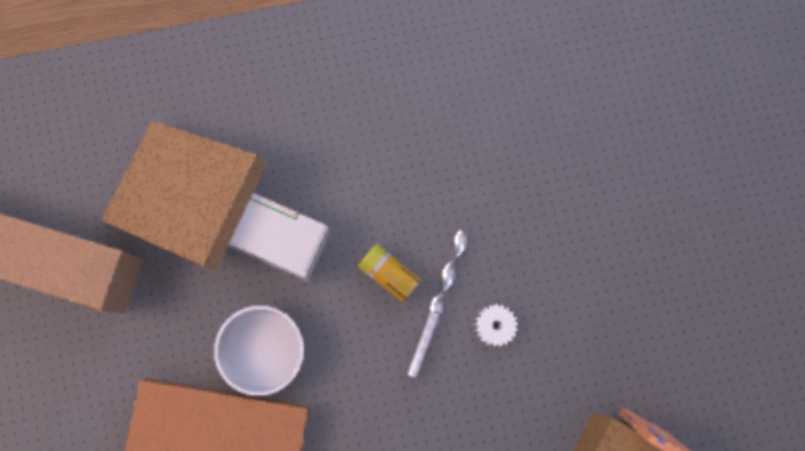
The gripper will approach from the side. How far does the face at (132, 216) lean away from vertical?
65°

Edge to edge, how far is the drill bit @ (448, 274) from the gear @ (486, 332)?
0.03 meters

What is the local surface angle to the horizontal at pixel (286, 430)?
0°

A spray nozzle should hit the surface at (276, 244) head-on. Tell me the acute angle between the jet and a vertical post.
0°

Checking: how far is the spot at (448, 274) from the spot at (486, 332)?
0.06 meters

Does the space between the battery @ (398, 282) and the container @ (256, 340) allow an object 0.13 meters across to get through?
Nope

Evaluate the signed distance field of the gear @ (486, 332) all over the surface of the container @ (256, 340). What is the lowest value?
0.15 meters

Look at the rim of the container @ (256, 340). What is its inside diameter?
0.07 meters

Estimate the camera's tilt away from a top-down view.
11°

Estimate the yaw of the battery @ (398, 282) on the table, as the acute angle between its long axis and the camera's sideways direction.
39°

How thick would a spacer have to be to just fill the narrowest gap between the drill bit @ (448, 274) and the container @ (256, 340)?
0.09 meters

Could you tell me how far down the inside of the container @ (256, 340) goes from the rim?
0.03 meters

